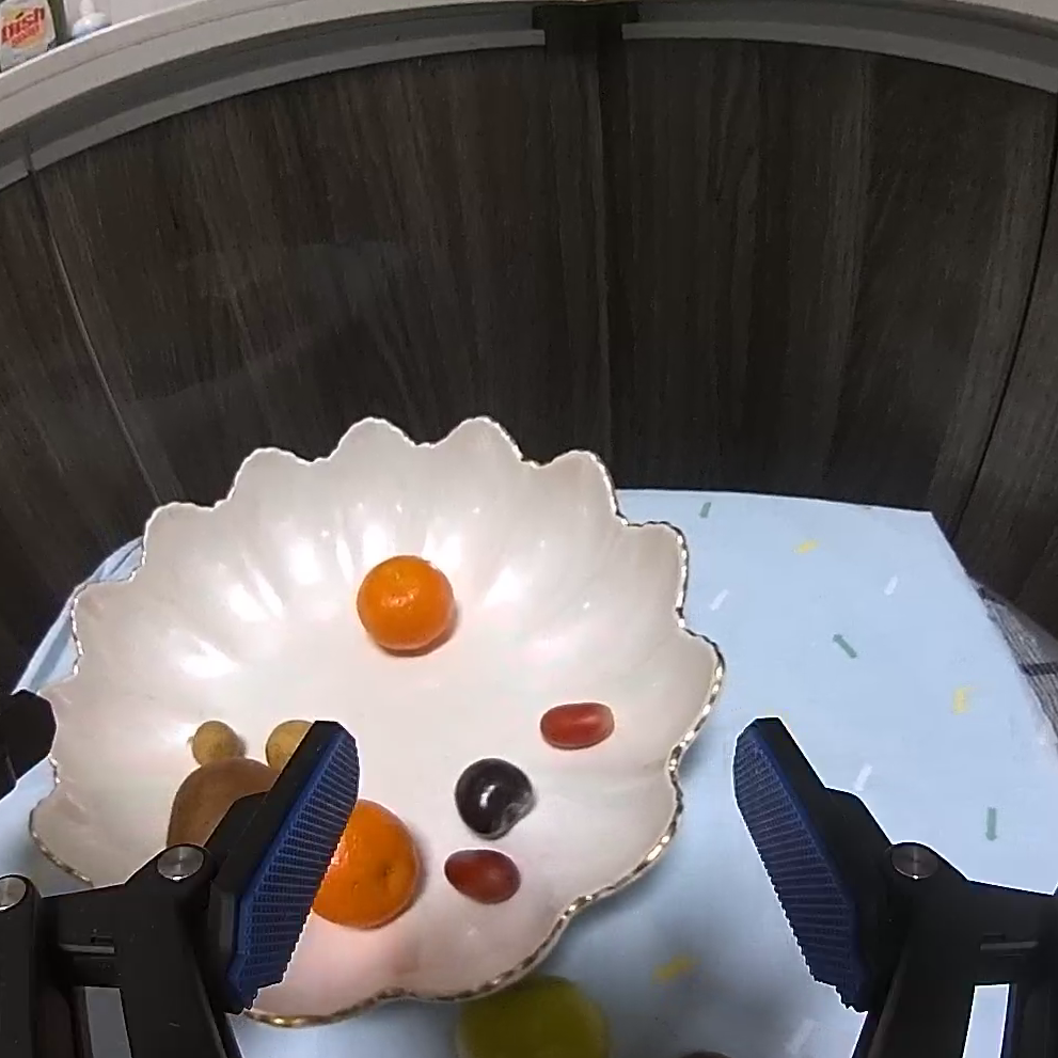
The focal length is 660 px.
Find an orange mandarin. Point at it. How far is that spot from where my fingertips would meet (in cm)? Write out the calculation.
Where the fingertips would meet: pixel (549, 735), depth ≈ 12.9 cm
Orange mandarin: pixel (405, 604), depth ≈ 28.8 cm
Forward = object depth − fingertip depth = 28.8 − 12.9 = 15.9 cm
Right of the fingertips ≈ -6.3 cm
Down from the fingertips ≈ -1.4 cm
Distance = √(forward² + right² + down²) = √(15.9² + (-6.3)² + (-1.4)²) = 17.2 cm
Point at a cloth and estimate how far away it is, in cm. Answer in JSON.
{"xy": [856, 674], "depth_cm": 28.0}
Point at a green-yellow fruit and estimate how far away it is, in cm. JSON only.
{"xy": [533, 1042], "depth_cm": 15.1}
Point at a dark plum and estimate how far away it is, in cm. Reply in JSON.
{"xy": [493, 796], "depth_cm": 22.7}
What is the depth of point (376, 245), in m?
0.448
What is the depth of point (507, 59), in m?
0.404
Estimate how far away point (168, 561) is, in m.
0.294
